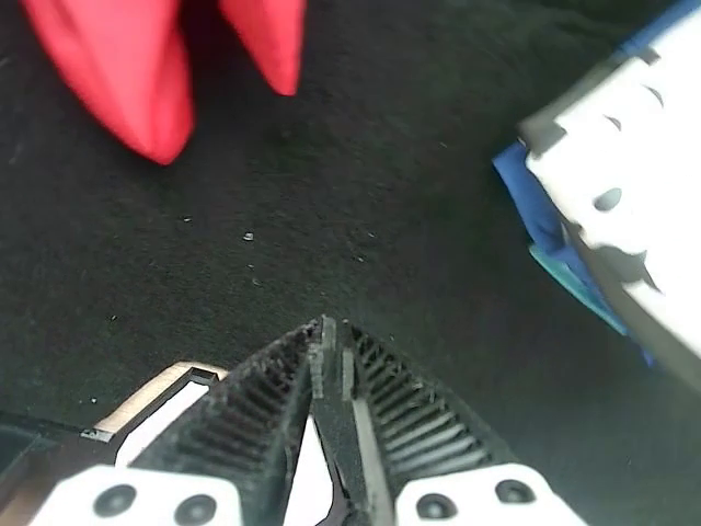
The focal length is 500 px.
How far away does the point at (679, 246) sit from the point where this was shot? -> About 170 millimeters from the camera.
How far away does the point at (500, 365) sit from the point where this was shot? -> About 263 millimeters from the camera.
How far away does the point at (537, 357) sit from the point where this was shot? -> About 263 millimeters from the camera.
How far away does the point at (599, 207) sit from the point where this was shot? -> About 169 millimeters from the camera.
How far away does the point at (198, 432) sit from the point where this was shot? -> About 91 millimeters from the camera.
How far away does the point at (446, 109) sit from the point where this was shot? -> About 223 millimeters from the camera.
